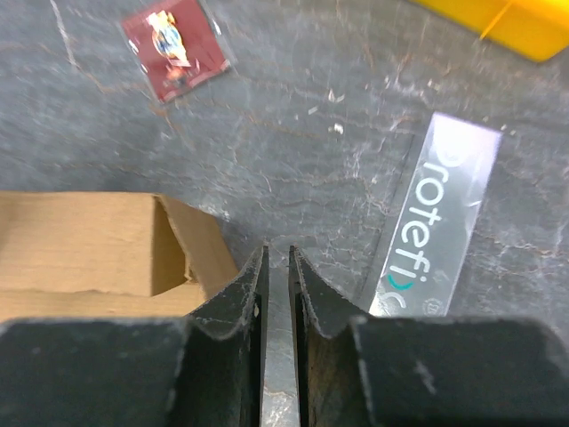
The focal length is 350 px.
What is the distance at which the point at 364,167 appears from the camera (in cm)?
24.9

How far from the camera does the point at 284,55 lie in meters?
0.262

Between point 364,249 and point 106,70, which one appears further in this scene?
point 106,70

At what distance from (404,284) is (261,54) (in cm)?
19.3

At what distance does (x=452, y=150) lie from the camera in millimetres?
209

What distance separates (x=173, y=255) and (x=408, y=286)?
0.438 ft

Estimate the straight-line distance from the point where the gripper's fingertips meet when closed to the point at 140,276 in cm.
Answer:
6.8

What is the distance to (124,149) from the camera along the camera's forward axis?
26.2 cm

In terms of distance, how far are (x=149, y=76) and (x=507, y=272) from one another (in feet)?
0.972

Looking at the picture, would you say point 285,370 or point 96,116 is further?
point 96,116

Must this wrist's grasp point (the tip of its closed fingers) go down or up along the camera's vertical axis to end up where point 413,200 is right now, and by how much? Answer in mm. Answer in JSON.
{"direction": "up", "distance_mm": 26}

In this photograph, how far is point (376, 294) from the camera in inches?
8.00

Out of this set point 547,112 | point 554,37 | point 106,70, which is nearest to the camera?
point 554,37

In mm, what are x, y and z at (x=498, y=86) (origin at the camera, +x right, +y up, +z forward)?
(156, 92, 250)

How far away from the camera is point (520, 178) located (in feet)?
0.795

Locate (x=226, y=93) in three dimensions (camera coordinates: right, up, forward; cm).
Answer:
(-4.3, 9.0, 26.1)

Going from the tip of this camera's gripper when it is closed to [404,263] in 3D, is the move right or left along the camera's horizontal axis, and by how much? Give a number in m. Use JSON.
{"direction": "right", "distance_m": 0.073}

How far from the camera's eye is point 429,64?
0.254 metres

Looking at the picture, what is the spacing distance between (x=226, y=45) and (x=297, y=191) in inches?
4.95

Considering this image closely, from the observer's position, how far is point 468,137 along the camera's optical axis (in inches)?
8.22

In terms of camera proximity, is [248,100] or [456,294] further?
[248,100]

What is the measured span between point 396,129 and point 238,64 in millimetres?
128

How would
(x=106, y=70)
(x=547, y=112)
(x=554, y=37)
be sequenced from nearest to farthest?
(x=554, y=37), (x=547, y=112), (x=106, y=70)

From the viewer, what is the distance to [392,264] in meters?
0.204

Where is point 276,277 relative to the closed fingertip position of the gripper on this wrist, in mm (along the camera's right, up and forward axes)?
(-2, -27, 96)

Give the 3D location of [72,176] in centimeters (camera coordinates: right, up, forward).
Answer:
(-16.0, 2.8, 26.2)

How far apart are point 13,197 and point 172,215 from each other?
0.078m
